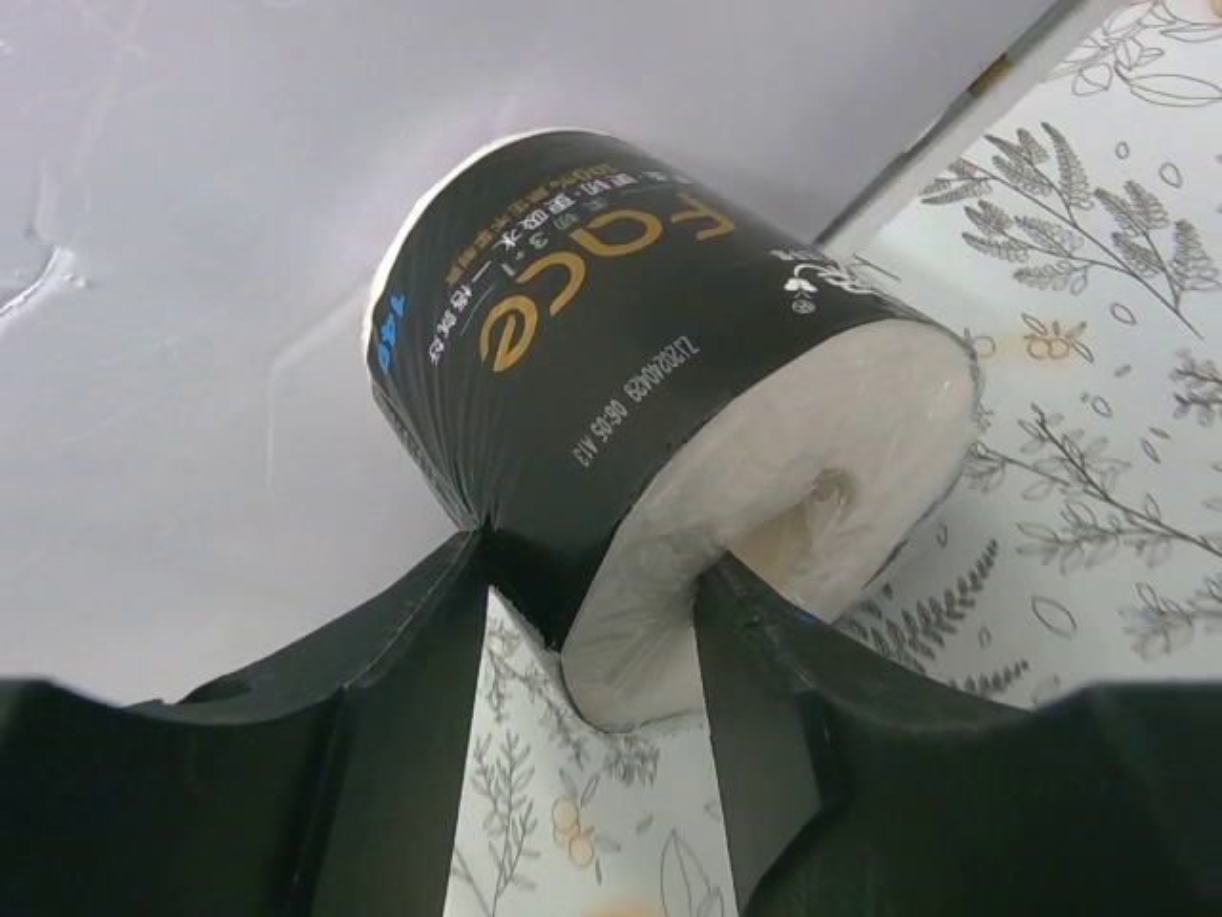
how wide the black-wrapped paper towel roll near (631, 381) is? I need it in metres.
0.087 m
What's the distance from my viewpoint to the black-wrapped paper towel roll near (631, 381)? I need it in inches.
4.8 in
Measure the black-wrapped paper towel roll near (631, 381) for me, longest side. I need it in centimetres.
13.0 cm
